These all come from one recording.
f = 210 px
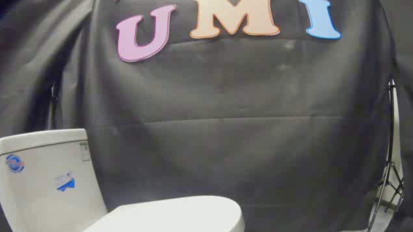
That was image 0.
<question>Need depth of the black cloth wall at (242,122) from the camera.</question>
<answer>79.2 cm</answer>
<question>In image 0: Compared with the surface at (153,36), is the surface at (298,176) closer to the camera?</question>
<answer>yes</answer>
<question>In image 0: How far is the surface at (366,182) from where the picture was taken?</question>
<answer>70.8 cm</answer>
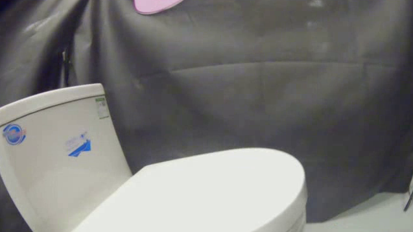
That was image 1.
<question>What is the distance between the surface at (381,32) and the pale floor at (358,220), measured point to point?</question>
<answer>88.1 cm</answer>
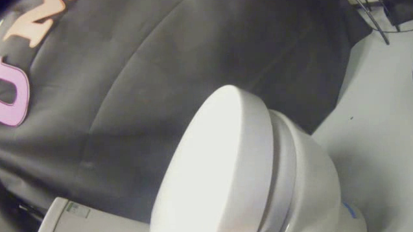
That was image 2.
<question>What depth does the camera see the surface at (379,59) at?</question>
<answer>64.9 cm</answer>
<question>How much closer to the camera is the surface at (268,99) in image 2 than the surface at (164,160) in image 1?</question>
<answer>14.7 cm</answer>
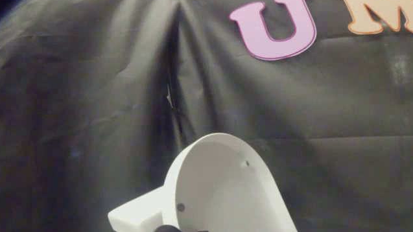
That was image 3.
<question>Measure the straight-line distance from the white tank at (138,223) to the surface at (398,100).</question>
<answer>74.2 cm</answer>
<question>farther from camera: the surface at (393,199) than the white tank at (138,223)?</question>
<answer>yes</answer>
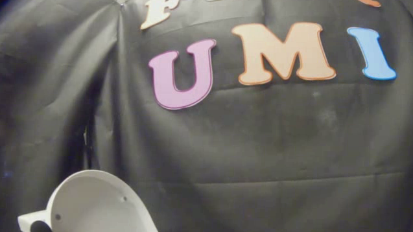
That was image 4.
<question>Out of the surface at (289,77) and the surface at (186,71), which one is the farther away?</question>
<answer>the surface at (186,71)</answer>
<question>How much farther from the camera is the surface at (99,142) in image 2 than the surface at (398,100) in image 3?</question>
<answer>24.0 cm</answer>
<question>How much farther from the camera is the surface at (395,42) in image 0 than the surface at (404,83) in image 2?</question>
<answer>19.2 cm</answer>
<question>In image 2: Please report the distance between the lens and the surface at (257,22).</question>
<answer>59.6 cm</answer>
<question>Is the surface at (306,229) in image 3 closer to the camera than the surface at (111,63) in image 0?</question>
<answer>yes</answer>
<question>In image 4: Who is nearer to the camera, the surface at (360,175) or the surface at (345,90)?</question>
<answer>the surface at (360,175)</answer>
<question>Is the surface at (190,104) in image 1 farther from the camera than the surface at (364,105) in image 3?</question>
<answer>yes</answer>
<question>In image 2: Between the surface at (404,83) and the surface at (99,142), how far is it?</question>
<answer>108.3 cm</answer>
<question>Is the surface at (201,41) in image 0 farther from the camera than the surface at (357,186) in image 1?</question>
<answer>yes</answer>
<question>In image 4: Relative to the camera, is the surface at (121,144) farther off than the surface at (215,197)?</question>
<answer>yes</answer>
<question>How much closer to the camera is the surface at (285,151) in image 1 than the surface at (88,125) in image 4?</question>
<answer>14.8 cm</answer>
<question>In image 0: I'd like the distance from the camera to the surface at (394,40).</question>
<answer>68.4 cm</answer>
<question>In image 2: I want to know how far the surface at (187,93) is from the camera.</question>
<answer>66.7 cm</answer>
